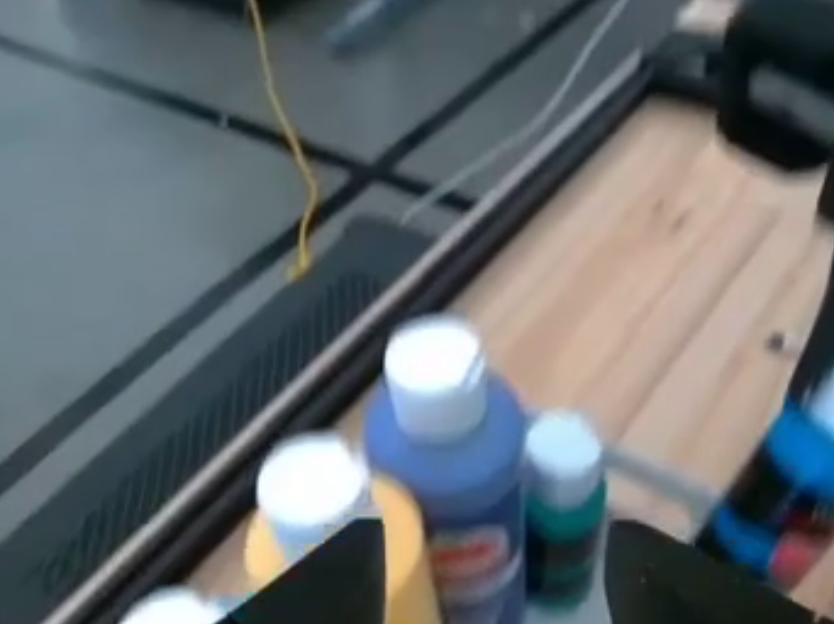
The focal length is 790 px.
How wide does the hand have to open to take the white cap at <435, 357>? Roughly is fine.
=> 3 cm
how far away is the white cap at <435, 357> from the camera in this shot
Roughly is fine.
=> 22 cm
